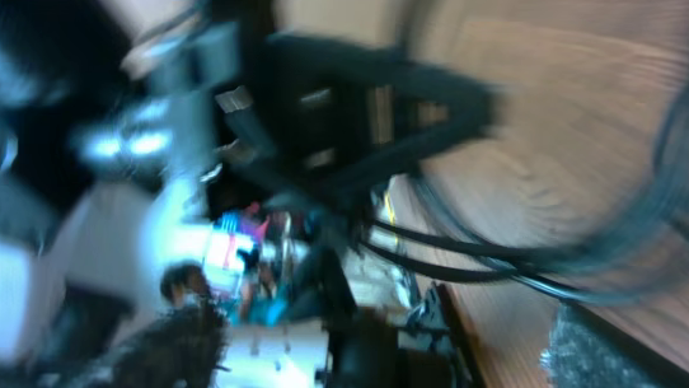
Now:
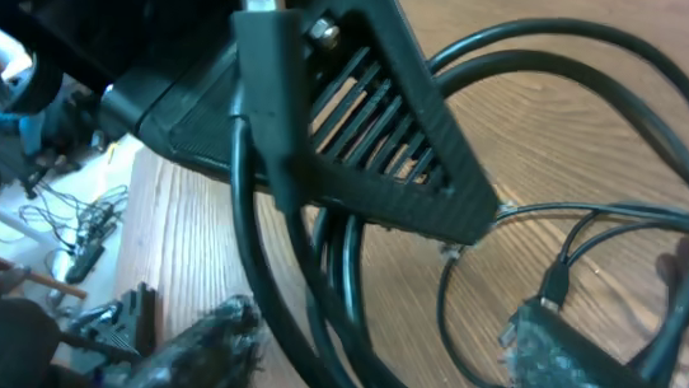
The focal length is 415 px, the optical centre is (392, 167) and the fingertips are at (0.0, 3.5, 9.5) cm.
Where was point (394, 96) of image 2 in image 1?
[387, 90]
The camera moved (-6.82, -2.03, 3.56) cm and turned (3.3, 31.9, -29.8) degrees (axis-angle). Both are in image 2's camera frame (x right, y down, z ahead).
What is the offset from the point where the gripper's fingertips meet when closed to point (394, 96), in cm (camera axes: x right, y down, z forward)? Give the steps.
Same point in image 1: (387, 90)
Lens distortion: small
With the camera's turn undone = (387, 90) rotated by (-3.3, -31.9, 29.8) degrees = (183, 48)
Parallax in x = 183 - 394 = -211 px
Pixels from centre = 183 - 392 = -209 px
Depth = (focal length · move right - pixels from centre · move ahead) / parallax = (415 · (-6.82) - (-209) · 3.56) / (-211) = (-2830.3 - (-744.04)) / (-211) = -2086.26 / (-211) = 9.9 cm
Right of the camera = (x - centre x) · depth / focal length = (394 - 392) · 9.9 / 415 = 0.0 cm
Down from the camera = (y - centre y) · depth / focal length = (96 - 167) · 9.9 / 415 = -1.7 cm
Offset = (right, down, depth) - fingertips = (0.0, -1.7, 9.9) - (0.0, 3.5, 9.5) = (0.0, -5.2, 0.4) cm
Between the fingers? no
